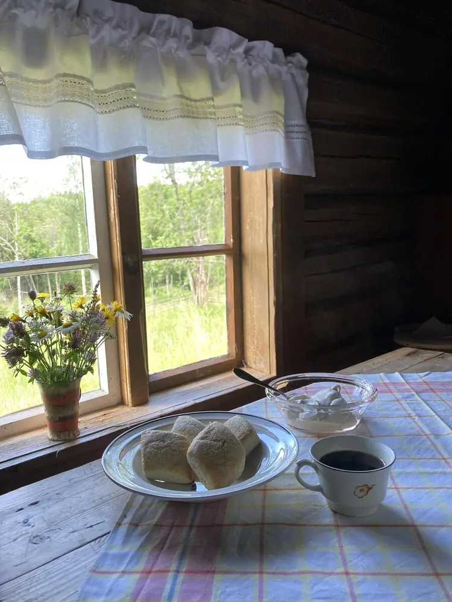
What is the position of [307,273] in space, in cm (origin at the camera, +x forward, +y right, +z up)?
(193, 31, 11)

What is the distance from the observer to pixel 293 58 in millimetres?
1676

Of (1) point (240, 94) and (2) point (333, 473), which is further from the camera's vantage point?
(1) point (240, 94)

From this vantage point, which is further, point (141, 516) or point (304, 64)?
point (304, 64)

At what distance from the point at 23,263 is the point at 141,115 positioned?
1.70 ft

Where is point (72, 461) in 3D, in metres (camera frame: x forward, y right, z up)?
(1.35, -0.41, -0.43)

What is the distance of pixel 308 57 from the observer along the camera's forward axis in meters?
1.79

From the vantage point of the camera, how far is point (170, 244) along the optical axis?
171 cm

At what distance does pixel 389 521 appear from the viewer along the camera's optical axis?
2.11 ft

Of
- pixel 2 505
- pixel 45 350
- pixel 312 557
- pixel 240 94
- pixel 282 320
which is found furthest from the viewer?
pixel 282 320

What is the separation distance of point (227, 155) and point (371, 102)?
0.91m

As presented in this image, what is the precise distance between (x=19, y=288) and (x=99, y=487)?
0.79 meters

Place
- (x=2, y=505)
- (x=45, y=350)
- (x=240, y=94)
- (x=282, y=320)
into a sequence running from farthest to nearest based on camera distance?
(x=282, y=320) → (x=240, y=94) → (x=45, y=350) → (x=2, y=505)

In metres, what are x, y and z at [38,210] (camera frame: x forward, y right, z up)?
(1.41, -0.53, 0.26)

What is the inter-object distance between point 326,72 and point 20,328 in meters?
1.44

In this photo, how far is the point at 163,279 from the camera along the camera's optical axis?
1.70 m

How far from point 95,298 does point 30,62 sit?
58 centimetres

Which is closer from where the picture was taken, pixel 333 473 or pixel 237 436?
pixel 333 473

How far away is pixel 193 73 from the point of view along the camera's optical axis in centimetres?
143

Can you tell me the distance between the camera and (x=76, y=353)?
128cm

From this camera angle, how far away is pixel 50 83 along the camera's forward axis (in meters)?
1.18

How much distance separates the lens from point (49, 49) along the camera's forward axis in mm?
1169

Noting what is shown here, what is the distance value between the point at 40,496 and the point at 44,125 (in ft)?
2.77
